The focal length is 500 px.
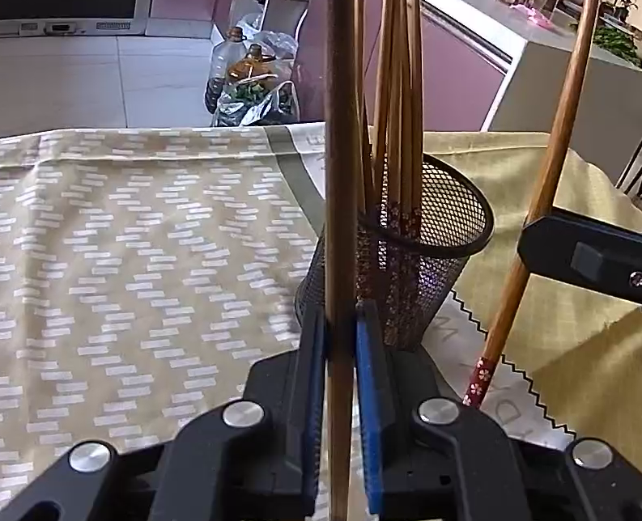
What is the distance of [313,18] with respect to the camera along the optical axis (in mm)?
1359

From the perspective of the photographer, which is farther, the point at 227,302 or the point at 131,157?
the point at 131,157

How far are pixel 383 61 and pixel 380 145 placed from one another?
0.046 m

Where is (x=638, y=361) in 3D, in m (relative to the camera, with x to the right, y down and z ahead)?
(0.243, 0.087, 0.326)

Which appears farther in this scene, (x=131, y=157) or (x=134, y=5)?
(x=134, y=5)

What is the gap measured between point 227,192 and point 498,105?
1.923 feet

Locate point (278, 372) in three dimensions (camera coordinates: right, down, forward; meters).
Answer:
(-0.009, 0.023, 0.099)

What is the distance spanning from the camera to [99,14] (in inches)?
79.47

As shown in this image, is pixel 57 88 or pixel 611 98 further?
pixel 57 88

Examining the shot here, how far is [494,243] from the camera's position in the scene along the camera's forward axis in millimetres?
397

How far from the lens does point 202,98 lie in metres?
1.906

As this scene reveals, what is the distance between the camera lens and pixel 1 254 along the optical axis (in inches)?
10.08

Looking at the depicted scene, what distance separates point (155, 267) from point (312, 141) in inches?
7.73

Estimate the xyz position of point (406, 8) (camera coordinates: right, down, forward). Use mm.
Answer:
(49, -142, 255)

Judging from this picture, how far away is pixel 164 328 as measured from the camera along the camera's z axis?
26.2 centimetres

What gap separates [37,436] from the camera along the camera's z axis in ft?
0.640

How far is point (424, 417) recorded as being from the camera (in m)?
0.081

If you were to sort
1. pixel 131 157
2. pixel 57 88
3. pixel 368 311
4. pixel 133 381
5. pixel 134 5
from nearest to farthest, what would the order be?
pixel 368 311
pixel 133 381
pixel 131 157
pixel 57 88
pixel 134 5

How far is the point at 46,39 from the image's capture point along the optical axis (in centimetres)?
195.7

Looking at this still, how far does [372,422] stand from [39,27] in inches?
100.61

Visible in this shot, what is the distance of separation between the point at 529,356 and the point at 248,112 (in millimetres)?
1235

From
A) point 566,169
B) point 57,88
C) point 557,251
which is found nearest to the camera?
point 557,251

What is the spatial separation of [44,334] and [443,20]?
87.5 cm
